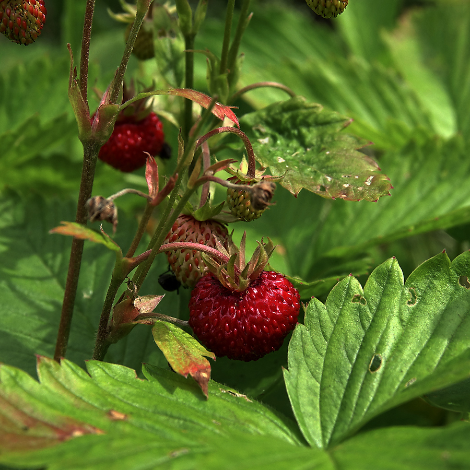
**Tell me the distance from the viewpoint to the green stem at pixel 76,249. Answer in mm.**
approx. 113 millimeters

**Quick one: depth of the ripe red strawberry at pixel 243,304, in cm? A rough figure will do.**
approx. 11 centimeters

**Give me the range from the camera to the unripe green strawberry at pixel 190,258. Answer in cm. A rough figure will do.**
approx. 12 centimeters

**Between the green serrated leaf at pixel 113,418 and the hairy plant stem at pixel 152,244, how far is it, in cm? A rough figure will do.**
approx. 2 centimeters

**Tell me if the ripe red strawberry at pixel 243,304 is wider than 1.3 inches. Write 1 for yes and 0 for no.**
0

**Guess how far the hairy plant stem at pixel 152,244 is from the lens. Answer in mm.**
approx. 104 millimeters

